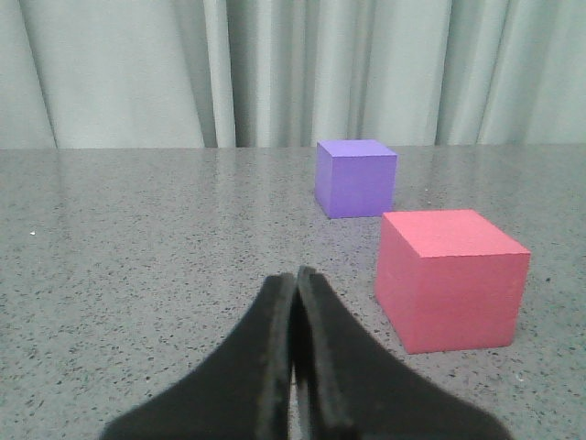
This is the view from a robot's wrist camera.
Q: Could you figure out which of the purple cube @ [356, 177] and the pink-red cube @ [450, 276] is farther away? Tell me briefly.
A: The purple cube is deeper.
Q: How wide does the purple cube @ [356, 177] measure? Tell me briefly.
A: Somewhere near 8 cm.
